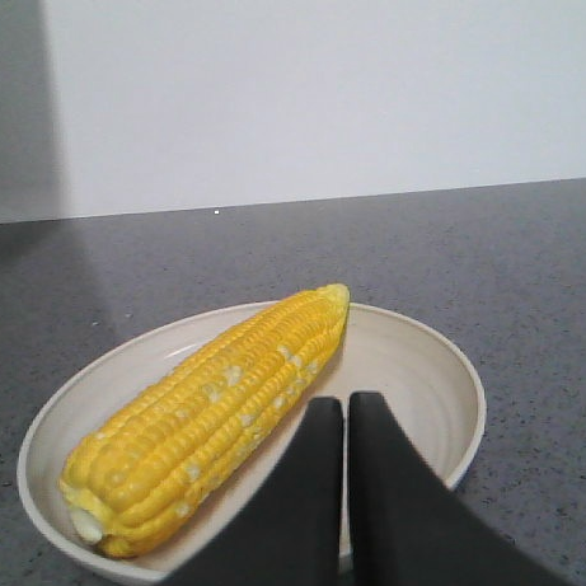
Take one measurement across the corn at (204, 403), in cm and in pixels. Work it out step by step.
Actual span: about 4.6 cm
Endpoints: (173, 372), (252, 451)
Span in pixels = sqrt((252 - 173)^2 + (451 - 372)^2) = 112 px
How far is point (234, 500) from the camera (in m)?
0.253
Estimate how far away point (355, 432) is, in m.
0.101
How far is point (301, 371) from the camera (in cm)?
29.4
